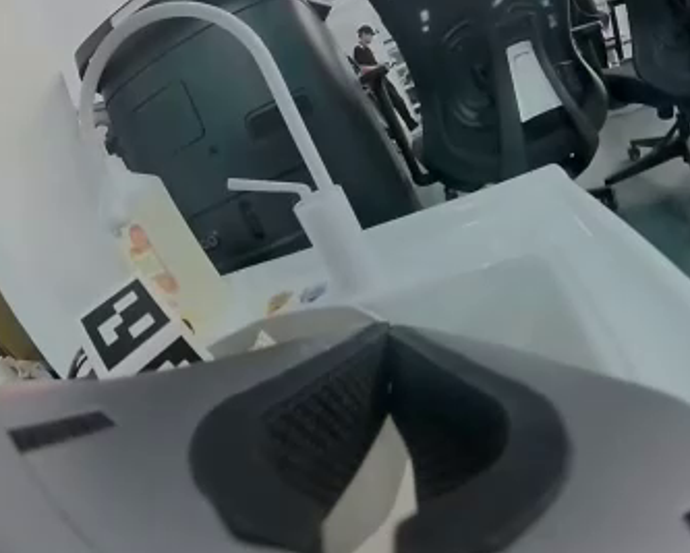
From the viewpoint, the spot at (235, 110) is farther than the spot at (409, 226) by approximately 14 centimeters.
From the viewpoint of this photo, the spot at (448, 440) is 9 centimeters away.
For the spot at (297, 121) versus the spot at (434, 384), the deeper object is the spot at (297, 121).
